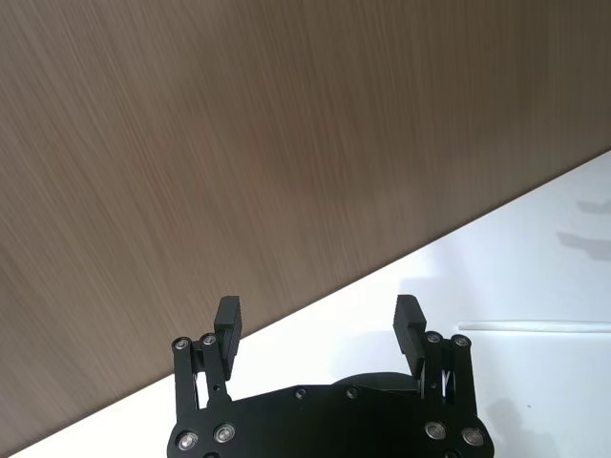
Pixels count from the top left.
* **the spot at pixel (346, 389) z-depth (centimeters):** 13.0
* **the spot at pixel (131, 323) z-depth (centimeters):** 36.4
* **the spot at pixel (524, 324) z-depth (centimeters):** 33.1
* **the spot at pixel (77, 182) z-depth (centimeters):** 31.0
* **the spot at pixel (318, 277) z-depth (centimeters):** 43.8
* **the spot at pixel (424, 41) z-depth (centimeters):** 40.3
